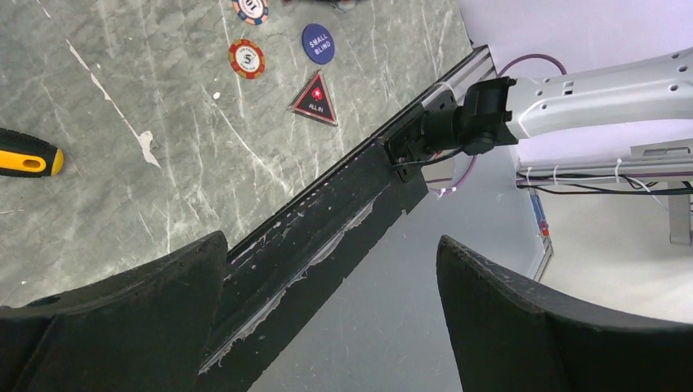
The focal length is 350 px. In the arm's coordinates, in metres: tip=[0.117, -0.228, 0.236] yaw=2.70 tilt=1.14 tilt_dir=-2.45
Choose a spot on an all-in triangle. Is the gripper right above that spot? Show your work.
All-in triangle: pixel (311, 105)
Spot straight below the gripper: (169, 231)
Error right in the picture ≈ 0.145 m
Error up in the picture ≈ 0.147 m
Picture right, in the arm's axes = (cos(yaw), sin(yaw)) = (cos(2.70), sin(2.70)) = (-0.904, 0.427)
Picture up, in the arm's axes = (-sin(yaw), cos(yaw)) = (-0.427, -0.904)
Move = error right × picture right + error up × picture up = 0.145 × (-0.904, 0.427) + 0.147 × (-0.427, -0.904) = (-0.194, -0.071) m
New position = tip + move = (0.117, -0.228) + (-0.194, -0.071) = (-0.077, -0.299) m
Length of the move = √((-0.194)² + (-0.071)²) = 0.207 m
Lined up (within 0.02 m)? 0.207 ≥ 0.02, so no
